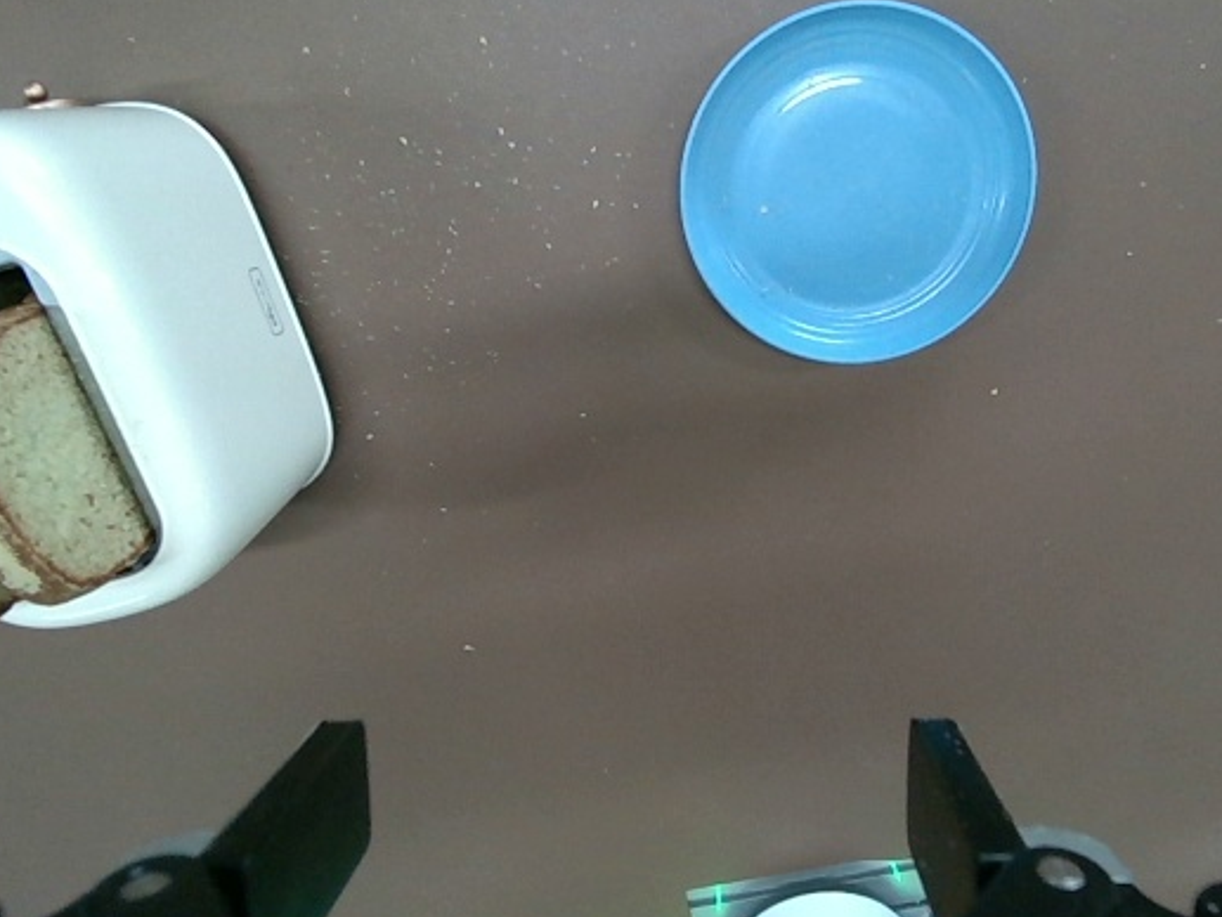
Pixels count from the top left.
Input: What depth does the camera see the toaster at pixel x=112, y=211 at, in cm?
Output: about 38.0 cm
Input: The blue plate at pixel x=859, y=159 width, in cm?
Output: about 19.6 cm
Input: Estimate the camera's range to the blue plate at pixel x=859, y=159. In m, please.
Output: about 0.516 m
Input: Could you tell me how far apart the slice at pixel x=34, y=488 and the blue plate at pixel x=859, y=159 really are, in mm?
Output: about 417 mm
